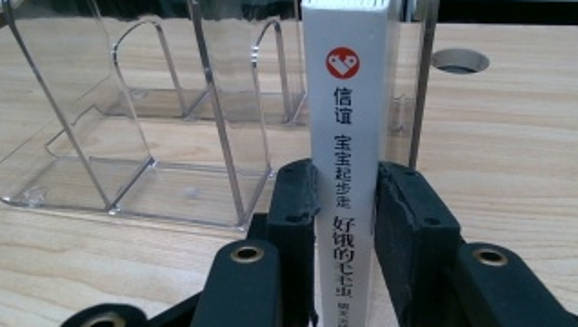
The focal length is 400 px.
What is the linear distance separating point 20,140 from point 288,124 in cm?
17.0

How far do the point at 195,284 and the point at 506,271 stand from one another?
0.508 feet

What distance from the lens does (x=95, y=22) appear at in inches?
8.15

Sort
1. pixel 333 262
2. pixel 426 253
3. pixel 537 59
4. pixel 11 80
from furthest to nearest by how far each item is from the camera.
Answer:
1. pixel 537 59
2. pixel 11 80
3. pixel 333 262
4. pixel 426 253

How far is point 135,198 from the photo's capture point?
238 mm

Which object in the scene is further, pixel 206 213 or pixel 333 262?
pixel 206 213

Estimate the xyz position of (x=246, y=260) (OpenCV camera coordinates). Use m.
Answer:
(-0.007, 0.017, 0.069)

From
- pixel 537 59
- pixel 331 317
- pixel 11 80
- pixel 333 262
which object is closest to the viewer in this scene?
pixel 333 262

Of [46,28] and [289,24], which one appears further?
[289,24]

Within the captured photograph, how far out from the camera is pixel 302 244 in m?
0.075

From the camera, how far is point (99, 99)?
210mm

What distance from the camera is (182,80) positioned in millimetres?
283

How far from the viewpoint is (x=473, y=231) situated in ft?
0.635

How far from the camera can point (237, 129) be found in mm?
181

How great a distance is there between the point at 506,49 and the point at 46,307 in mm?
382

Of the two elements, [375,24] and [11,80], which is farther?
[11,80]

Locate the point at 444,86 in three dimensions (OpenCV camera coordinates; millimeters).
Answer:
(122, -60, 304)

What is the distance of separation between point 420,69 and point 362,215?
5.4 centimetres

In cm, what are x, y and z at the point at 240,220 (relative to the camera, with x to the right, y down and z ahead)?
(-2.5, 3.0, 20.8)

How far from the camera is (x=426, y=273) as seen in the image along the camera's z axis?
0.240 feet

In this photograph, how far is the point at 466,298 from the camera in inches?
2.52

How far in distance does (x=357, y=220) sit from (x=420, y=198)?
0.078 feet

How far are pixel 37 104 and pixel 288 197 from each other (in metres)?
0.249
